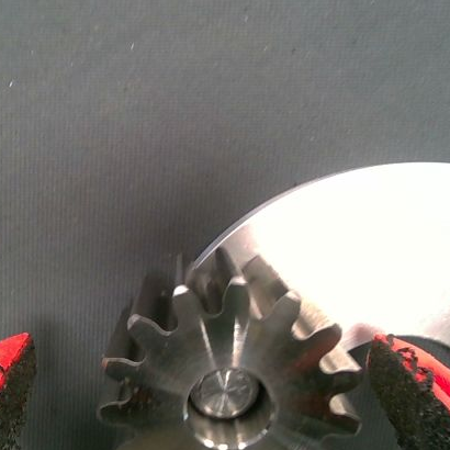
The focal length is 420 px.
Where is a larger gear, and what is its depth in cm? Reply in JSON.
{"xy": [232, 403], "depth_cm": 8.3}
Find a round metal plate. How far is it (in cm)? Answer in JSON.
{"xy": [380, 255], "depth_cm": 10.3}
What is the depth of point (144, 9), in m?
0.103
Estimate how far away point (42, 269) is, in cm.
11.6
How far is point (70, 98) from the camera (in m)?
0.107
